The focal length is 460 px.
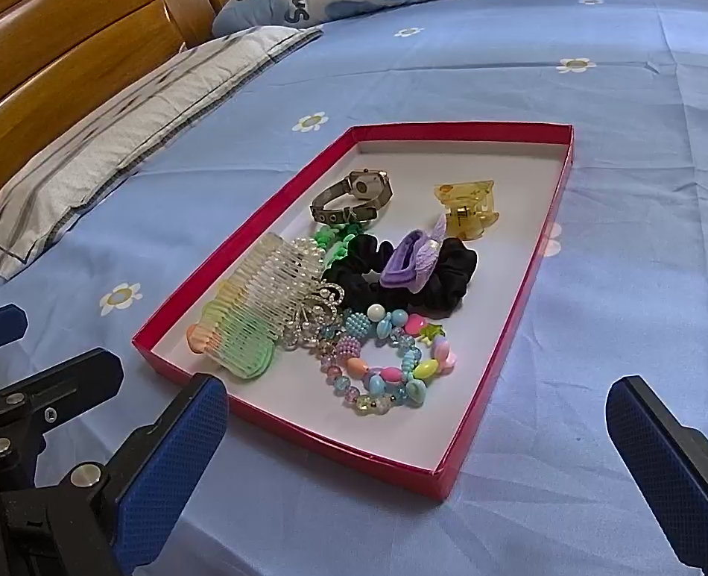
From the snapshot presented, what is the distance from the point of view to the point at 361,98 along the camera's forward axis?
531 mm

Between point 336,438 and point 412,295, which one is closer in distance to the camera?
point 336,438

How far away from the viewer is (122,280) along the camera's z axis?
0.385m

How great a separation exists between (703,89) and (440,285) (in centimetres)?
35.4

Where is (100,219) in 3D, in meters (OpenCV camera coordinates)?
(-0.330, -0.079, 0.524)

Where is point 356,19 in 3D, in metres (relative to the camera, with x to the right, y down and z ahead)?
(-0.009, -0.569, 0.863)

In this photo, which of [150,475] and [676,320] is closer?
[150,475]

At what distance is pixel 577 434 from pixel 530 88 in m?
0.379

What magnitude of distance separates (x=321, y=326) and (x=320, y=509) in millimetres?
104

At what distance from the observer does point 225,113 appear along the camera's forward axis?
26.34 inches

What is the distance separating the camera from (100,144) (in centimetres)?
60.7

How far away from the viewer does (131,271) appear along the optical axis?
39.2 cm

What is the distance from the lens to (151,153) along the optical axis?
639mm

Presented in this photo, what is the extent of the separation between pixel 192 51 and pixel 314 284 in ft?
3.043

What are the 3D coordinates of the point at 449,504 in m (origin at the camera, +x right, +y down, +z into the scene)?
(0.036, 0.089, 0.170)

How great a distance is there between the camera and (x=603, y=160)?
0.303 m

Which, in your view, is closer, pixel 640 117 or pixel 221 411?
pixel 221 411

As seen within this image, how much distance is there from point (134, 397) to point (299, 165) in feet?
0.915

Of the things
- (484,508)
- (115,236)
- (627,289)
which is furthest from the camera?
(115,236)

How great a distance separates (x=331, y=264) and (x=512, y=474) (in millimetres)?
161

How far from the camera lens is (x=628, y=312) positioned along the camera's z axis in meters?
0.207

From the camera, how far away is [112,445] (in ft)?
0.793

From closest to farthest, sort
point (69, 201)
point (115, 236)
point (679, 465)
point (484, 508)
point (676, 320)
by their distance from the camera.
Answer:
point (679, 465) < point (484, 508) < point (676, 320) < point (115, 236) < point (69, 201)
